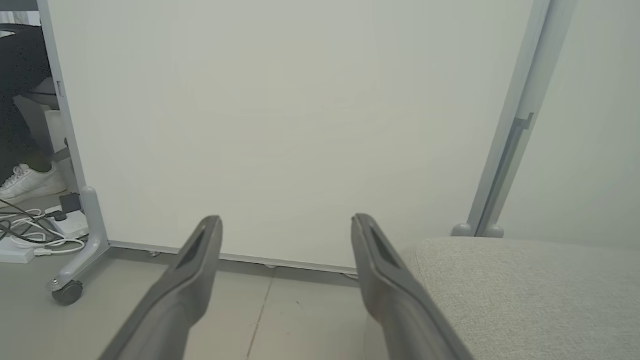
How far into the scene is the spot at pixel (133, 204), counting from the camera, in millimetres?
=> Maybe 769 mm.
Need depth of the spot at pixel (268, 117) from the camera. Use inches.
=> About 26.7 in from the camera.
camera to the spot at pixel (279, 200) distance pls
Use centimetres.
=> Estimated at 76.5 cm.
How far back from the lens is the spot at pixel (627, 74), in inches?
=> Maybe 25.6 in.
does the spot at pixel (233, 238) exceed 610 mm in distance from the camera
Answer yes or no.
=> yes
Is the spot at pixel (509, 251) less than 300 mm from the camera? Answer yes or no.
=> no
